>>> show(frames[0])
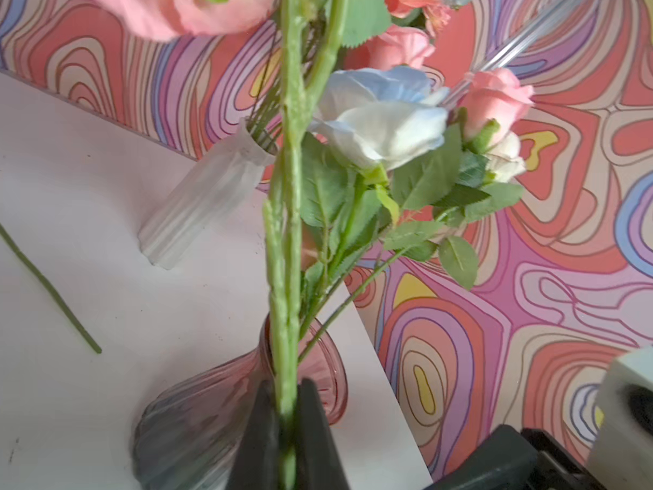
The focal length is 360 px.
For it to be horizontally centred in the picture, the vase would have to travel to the right.
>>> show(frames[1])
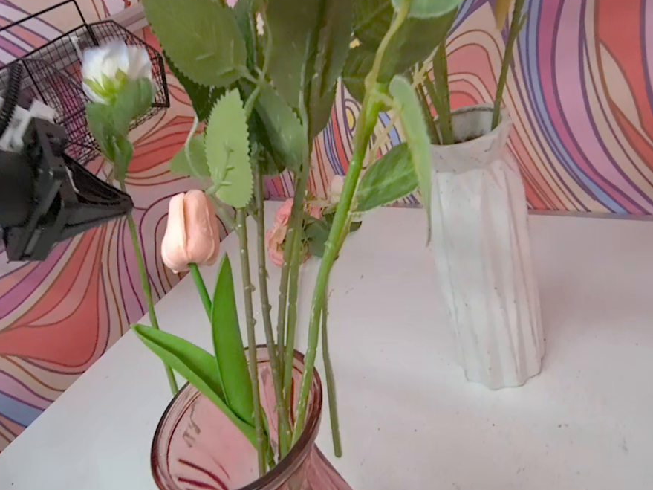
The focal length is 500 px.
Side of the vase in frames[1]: right.
